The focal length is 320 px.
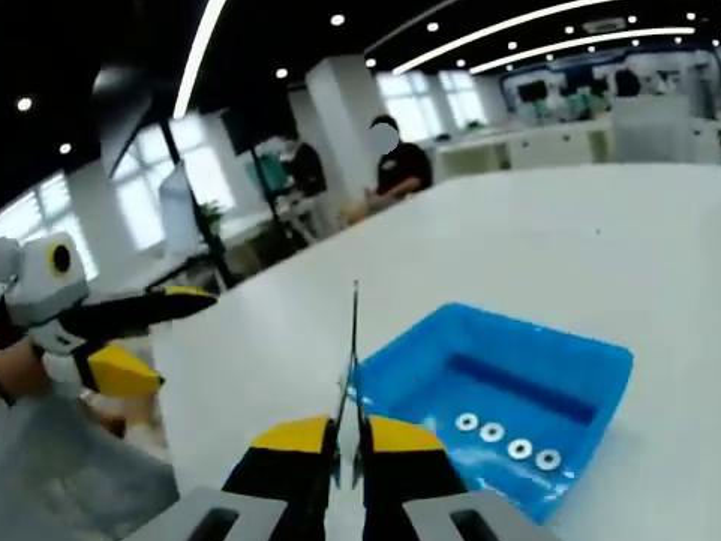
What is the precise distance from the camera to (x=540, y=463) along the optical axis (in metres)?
0.144

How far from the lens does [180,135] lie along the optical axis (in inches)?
126.95

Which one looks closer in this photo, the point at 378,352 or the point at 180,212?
the point at 378,352

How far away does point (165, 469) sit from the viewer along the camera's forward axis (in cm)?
22.0

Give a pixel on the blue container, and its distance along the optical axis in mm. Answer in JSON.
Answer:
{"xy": [534, 381], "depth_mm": 205}

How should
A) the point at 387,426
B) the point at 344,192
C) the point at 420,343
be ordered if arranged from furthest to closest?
1. the point at 344,192
2. the point at 420,343
3. the point at 387,426

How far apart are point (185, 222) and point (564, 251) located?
2.834 feet

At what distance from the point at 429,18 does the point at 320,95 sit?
1.859 meters

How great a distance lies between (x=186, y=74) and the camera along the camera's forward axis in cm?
227.3

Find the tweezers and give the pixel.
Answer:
[353, 343]

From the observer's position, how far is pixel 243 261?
2.723m

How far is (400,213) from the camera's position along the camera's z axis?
90.0cm

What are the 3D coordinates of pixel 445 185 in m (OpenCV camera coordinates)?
(0.315, -0.310, 1.106)

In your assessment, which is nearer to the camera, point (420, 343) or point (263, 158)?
point (420, 343)

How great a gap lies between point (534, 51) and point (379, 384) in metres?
6.140

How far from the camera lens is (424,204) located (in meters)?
0.920

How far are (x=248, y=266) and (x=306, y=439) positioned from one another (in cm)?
284.1

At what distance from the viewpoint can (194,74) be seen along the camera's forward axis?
92.36 inches

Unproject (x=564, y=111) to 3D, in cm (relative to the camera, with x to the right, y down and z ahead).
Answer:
(332.3, -250.9, 386.4)
